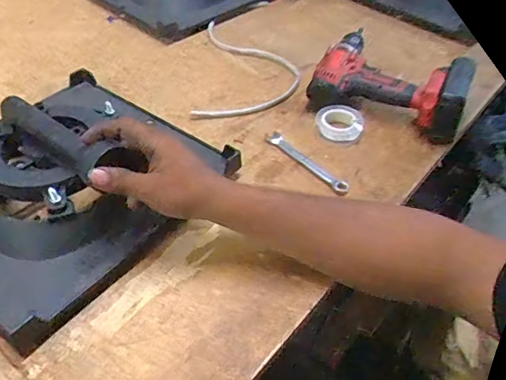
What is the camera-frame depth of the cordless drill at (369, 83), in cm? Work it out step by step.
Edges: (316, 65), (464, 106)
Real span across the view ≈ 21.0 cm
Span in the image = √((464 - 316)² + (106 - 65)²) = 154 px
Focal length ≈ 470 px
Distance from the camera = focal length × real span / span in the image = 470 × 21.0 / 154 = 64.1 cm
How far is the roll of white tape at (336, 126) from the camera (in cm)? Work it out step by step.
Edges: (315, 124), (364, 124)
Real span across the view ≈ 6.5 cm
Span in the image = 364 - 315 = 49 px
Distance from the camera = focal length × real span / span in the image = 470 × 6.5 / 49 = 62.3 cm
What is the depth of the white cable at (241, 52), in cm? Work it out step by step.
Edges: (190, 116), (300, 72)
Real span across the view ≈ 18.2 cm
Span in the image = √((300 - 190)² + (116 - 72)²) = 118 px
Distance from the camera = focal length × real span / span in the image = 470 × 18.2 / 118 = 72.5 cm
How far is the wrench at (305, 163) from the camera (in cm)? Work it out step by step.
Edges: (269, 135), (347, 192)
Real span across the view ≈ 11.8 cm
Span in the image = √((347 - 269)² + (192 - 135)²) = 97 px
Distance from the camera = focal length × real span / span in the image = 470 × 11.8 / 97 = 57.2 cm
